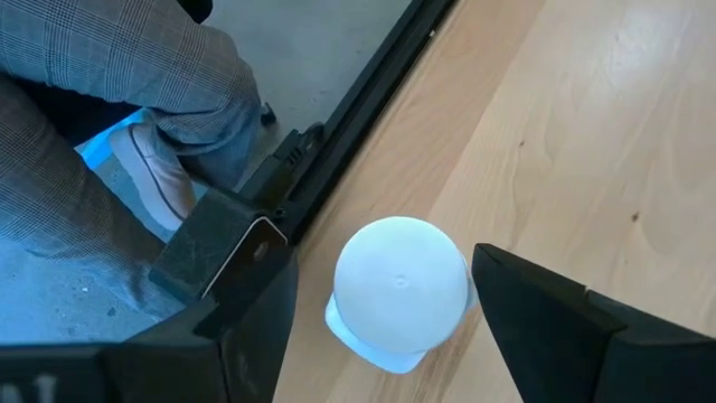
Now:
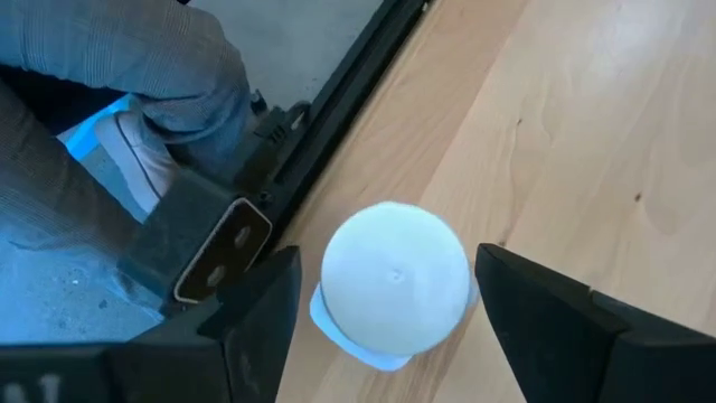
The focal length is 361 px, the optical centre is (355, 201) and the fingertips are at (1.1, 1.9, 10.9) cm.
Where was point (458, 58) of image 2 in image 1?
[464, 81]
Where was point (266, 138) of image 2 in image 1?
[284, 160]
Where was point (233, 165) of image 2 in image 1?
[252, 185]
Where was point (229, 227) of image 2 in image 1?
[250, 243]
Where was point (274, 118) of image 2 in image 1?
[291, 140]
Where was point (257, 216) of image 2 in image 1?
[275, 232]
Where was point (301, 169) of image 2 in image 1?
[314, 187]
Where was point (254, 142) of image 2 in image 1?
[273, 164]
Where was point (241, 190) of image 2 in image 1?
[261, 209]
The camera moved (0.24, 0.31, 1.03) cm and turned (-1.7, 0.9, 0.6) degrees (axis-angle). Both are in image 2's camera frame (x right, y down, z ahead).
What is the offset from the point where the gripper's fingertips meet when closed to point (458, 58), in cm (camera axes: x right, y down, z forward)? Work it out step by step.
In image 1: (464, 81)
Lens distortion: small, but the shift is too small to rely on once the turn is undone
Depth by eye ≈ 20.7 cm
Right of the camera = (x - centre x) · depth / focal length = (458 - 355) · 20.7 / 361 = 5.9 cm
Down from the camera = (y - centre y) · depth / focal length = (58 - 201) · 20.7 / 361 = -8.2 cm
From the fingertips = (right, down, depth) - fingertips = (5.9, -8.2, 20.7) - (1.1, 1.9, 10.9) = (4.8, -10.1, 9.8) cm
Would the fingertips close on that exact spot? no
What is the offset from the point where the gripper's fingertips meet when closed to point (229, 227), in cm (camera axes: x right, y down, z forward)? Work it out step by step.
In image 1: (250, 243)
Lens distortion: small
Without the rotation = (250, 243) rotated by (1.7, -0.9, -0.6) degrees = (245, 233)
Parallax in x = 245 - 229 = 16 px
Pixels from centre = 245 - 355 = -110 px
Depth = (focal length · move right - pixels from centre · move ahead) / parallax = (361 · 0.24 - (-110) · 1.03) / 16 = (86.64 - (-113.3)) / 16 = 199.94 / 16 = 12.5 cm
Right of the camera = (x - centre x) · depth / focal length = (229 - 355) · 12.5 / 361 = -4.4 cm
Down from the camera = (y - centre y) · depth / focal length = (227 - 201) · 12.5 / 361 = 0.9 cm
From the fingertips = (right, down, depth) - fingertips = (-4.4, 0.9, 12.5) - (1.1, 1.9, 10.9) = (-5.5, -1.0, 1.6) cm
Would the fingertips close on that exact spot? no
